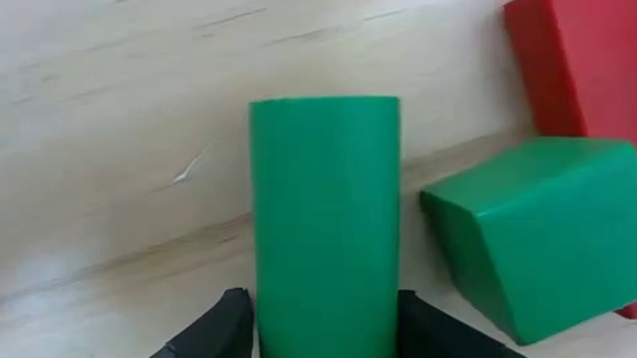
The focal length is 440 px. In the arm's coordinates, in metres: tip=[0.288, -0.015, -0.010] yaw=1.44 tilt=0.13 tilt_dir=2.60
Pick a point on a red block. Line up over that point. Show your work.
Red block: at (597, 34)
Going straight down, the gripper lands at: (322, 308)
Offset right in the picture ≈ 0.048 m
Offset up in the picture ≈ 0.061 m
Picture right, in the arm's axes = (cos(yaw), sin(yaw)) = (cos(1.44), sin(1.44)) = (0.130, 0.991)
Picture up, in the arm's axes = (-sin(yaw), cos(yaw)) = (-0.991, 0.130)
Move = offset right × picture right + offset up × picture up = 0.048 × (0.130, 0.991) + 0.061 × (-0.991, 0.130) = (-0.054, 0.055) m
Target = tip + move = (0.288, -0.015) + (-0.054, 0.055) = (0.234, 0.040) m
Distance to move = √((-0.054)² + 0.055²) = 0.077 m
Already lined up (within 0.02 m)? 0.077 ≥ 0.02, so no
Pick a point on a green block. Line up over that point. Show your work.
Green block: at (543, 216)
Going straight down, the gripper lands at: (322, 308)
Offset right in the picture ≈ 0.035 m
Offset up in the picture ≈ 0.029 m
Picture right, in the arm's axes = (cos(yaw), sin(yaw)) = (cos(1.44), sin(1.44)) = (0.130, 0.991)
Picture up, in the arm's axes = (-sin(yaw), cos(yaw)) = (-0.991, 0.130)
Move = offset right × picture right + offset up × picture up = 0.035 × (0.130, 0.991) + 0.029 × (-0.991, 0.130) = (-0.024, 0.038) m
Target = tip + move = (0.288, -0.015) + (-0.024, 0.038) = (0.264, 0.023) m
Distance to move = √((-0.024)² + 0.038²) = 0.045 m
Already lined up (within 0.02 m)? 0.045 ≥ 0.02, so no
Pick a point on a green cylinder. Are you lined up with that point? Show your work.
Green cylinder: at (324, 139)
Going straight down, the gripper lands at: (322, 308)
Offset right in the picture ≈ -0.003 m
Offset up in the picture ≈ 0.042 m
Picture right, in the arm's axes = (cos(yaw), sin(yaw)) = (cos(1.44), sin(1.44)) = (0.130, 0.991)
Picture up, in the arm's axes = (-sin(yaw), cos(yaw)) = (-0.991, 0.130)
Move = offset right × picture right + offset up × picture up = -0.003 × (0.130, 0.991) + 0.042 × (-0.991, 0.130) = (-0.042, 0.002) m
Target = tip + move = (0.288, -0.015) + (-0.042, 0.002) = (0.246, -0.013) m
Distance to move = √((-0.042)² + 0.002²) = 0.042 m
Lined up (within 0.02 m)? 0.042 ≥ 0.02, so no
